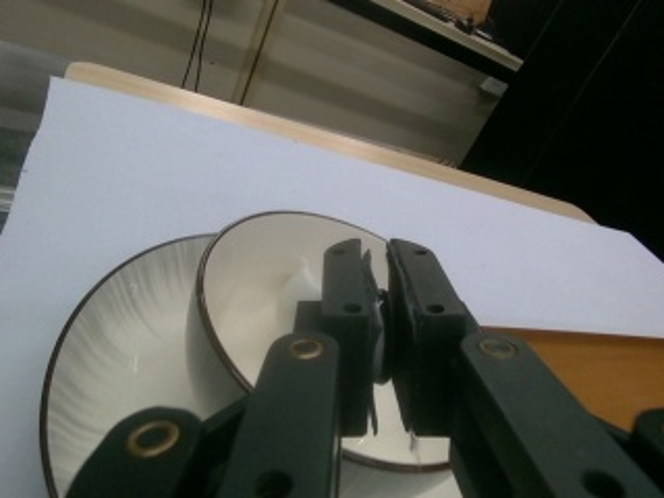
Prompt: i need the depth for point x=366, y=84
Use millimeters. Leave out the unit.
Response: 1625

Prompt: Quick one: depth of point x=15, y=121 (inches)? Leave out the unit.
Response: 50.4

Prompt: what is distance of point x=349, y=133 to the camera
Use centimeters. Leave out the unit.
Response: 174.1

